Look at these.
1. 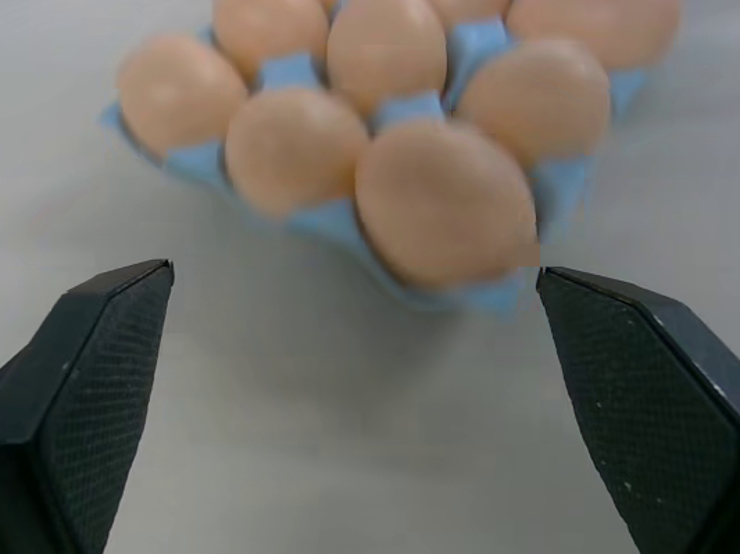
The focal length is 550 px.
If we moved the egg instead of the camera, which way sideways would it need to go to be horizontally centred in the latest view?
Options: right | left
right

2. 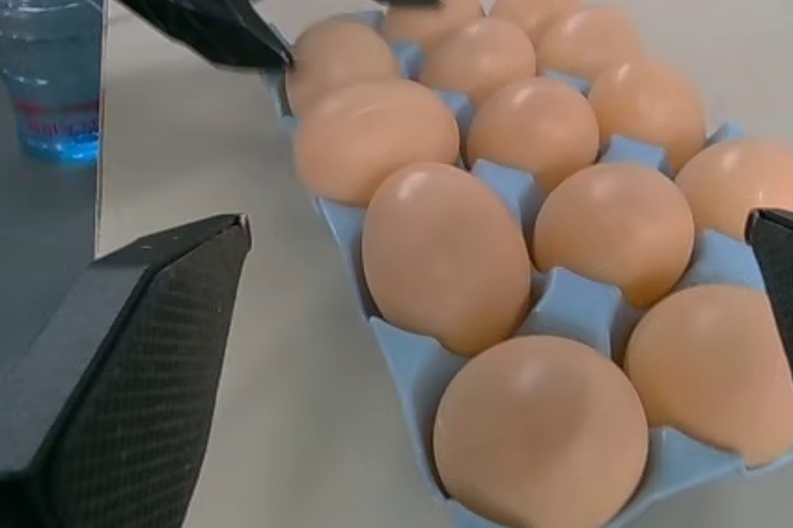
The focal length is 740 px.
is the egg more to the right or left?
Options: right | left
right

